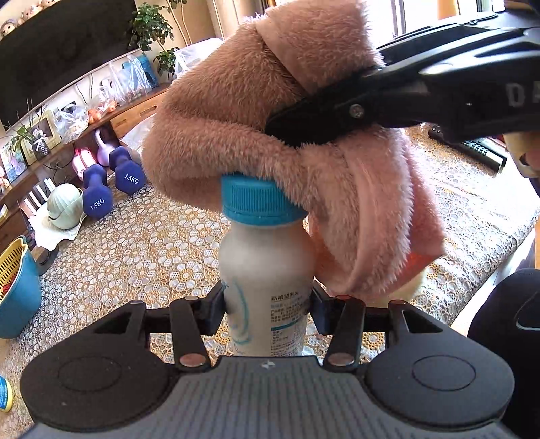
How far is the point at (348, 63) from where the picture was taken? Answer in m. 0.059 metres
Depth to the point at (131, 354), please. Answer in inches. 2.2 inches
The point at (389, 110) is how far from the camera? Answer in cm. 6.1 centimetres
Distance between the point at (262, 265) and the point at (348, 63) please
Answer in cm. 7.6 centimetres
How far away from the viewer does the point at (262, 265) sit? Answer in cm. 9.5 centimetres
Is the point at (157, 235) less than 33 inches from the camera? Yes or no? yes
